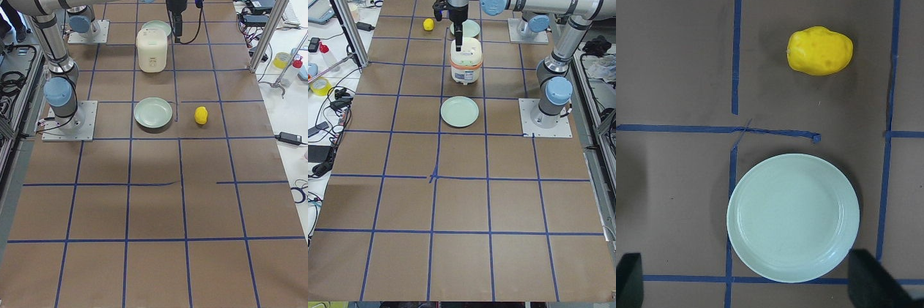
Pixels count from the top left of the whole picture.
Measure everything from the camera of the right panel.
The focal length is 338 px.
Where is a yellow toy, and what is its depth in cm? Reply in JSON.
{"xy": [819, 50], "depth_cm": 45.1}
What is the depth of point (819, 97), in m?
0.512
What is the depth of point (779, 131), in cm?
51.7
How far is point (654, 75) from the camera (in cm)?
50.7
